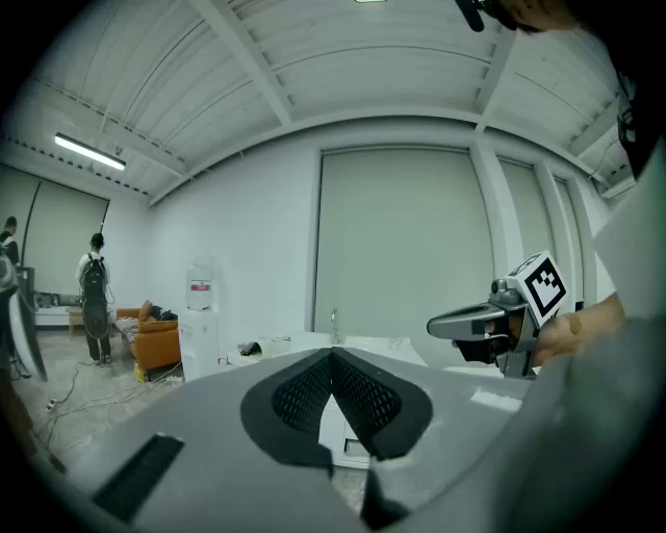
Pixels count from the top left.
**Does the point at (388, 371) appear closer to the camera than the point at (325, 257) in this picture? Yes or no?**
Yes.

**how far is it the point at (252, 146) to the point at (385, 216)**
roughly 6 feet

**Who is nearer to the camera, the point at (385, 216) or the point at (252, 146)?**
The point at (385, 216), I think.

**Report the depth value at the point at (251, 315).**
Depth: 4 feet.

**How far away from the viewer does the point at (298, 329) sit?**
I'd estimate 4 feet.

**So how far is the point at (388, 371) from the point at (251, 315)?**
About 5 feet, straight-line.

